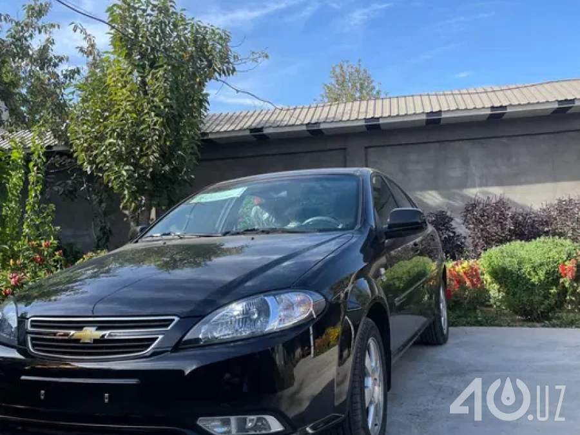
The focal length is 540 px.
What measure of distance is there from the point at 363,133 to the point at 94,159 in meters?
4.93

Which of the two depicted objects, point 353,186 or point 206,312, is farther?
point 353,186

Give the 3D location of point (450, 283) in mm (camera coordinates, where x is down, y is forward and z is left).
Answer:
(839, 6883, -2031)

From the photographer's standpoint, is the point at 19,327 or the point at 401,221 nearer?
the point at 19,327

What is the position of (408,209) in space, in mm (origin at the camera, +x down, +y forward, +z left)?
(-56, 3660, -799)

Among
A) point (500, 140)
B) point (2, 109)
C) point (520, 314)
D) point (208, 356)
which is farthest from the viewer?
point (2, 109)

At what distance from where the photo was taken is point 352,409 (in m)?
2.54

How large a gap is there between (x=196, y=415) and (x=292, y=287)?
651 millimetres

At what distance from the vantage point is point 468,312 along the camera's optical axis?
6789 mm

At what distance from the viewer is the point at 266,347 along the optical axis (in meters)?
2.20

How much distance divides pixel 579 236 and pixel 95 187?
8597mm

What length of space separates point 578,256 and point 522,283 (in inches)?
28.7

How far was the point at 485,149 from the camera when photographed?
10062mm

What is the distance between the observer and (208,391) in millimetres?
2145

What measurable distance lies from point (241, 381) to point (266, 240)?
1.17 metres

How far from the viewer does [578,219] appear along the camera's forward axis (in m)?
8.66

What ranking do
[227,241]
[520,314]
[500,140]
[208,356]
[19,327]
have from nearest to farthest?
[208,356]
[19,327]
[227,241]
[520,314]
[500,140]

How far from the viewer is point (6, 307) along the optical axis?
2.81 m

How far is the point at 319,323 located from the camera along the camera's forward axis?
2352 mm

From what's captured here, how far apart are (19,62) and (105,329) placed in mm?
11951

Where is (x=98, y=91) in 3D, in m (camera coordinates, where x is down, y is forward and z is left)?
(-2.05, 8.86, 3.12)

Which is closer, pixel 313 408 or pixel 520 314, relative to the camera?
pixel 313 408

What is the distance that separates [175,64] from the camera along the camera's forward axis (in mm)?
8688
